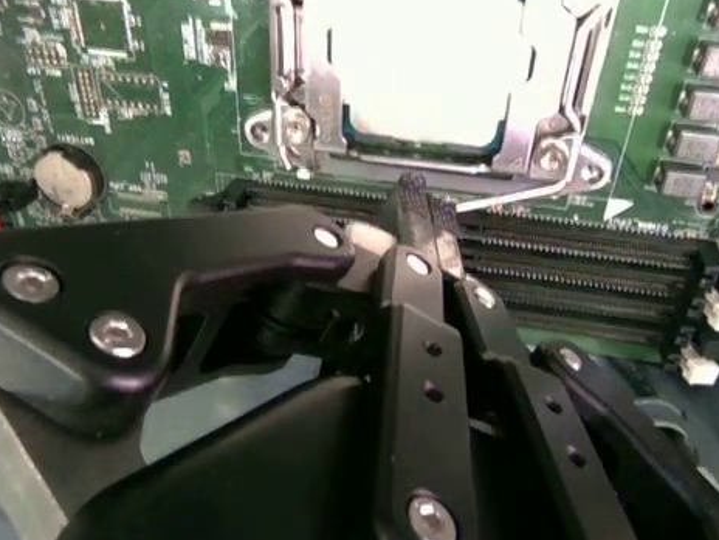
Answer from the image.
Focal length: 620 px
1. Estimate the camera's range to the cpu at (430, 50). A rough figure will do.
150 millimetres.
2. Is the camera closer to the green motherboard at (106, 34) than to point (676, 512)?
No.
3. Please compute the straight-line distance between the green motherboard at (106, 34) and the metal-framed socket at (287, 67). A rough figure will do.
56 millimetres.
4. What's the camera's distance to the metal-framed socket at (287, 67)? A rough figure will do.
160 millimetres.
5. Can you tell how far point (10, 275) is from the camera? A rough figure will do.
72 millimetres.
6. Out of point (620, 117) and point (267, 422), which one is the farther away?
Point (620, 117).
